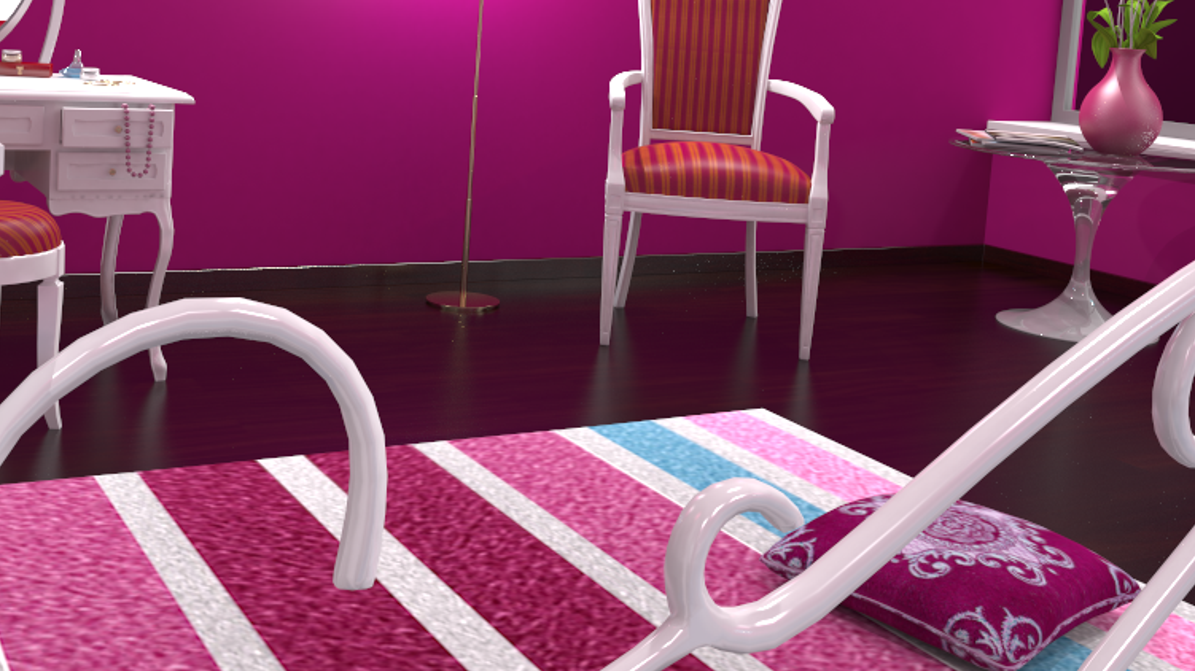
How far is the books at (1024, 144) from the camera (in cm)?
395.7
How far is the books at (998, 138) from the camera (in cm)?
400.0
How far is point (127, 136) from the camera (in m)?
2.743
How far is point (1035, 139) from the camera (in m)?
3.929
